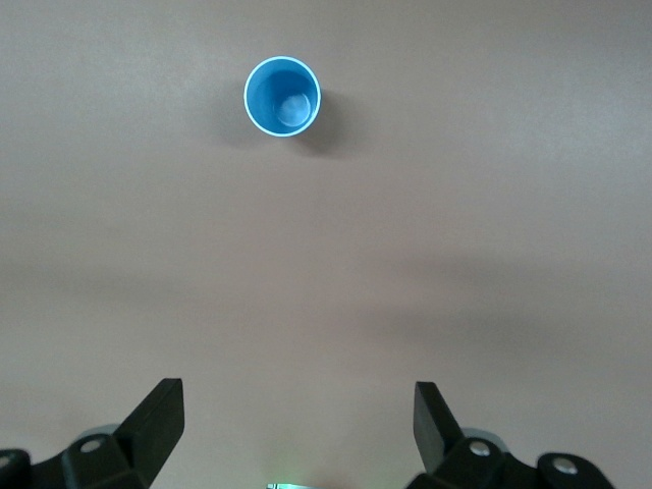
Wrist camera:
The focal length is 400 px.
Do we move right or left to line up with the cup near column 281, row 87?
Left.
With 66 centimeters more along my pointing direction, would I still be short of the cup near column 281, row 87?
No.
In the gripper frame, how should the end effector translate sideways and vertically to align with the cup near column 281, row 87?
Left: 4.3 centimeters, up: 21.5 centimeters.
